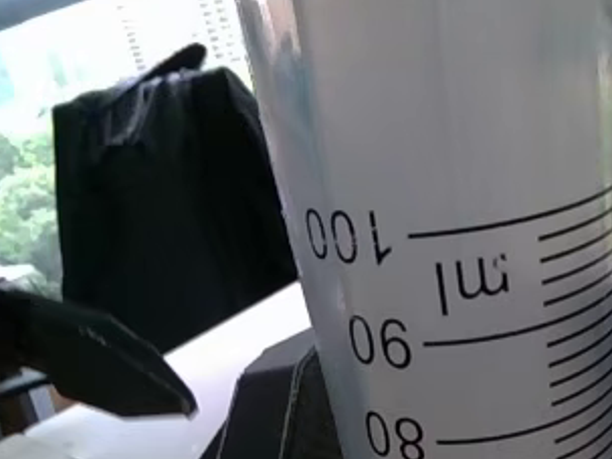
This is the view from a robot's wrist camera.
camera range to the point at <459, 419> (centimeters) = 7
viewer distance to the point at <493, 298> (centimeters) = 7
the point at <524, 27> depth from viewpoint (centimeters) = 7
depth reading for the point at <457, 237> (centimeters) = 7
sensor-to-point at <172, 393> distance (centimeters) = 20
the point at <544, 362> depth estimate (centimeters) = 7
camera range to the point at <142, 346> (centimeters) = 21
